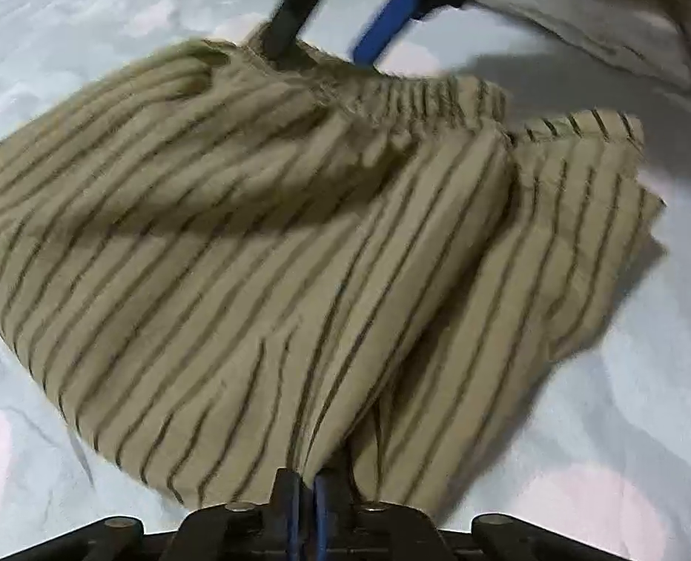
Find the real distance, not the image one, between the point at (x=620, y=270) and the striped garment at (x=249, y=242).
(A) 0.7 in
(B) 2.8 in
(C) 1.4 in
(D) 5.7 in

(D) 5.7 in

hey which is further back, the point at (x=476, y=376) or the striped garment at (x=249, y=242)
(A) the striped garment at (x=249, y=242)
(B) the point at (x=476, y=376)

(A) the striped garment at (x=249, y=242)

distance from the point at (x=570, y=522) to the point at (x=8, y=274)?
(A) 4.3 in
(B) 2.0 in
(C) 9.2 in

(C) 9.2 in

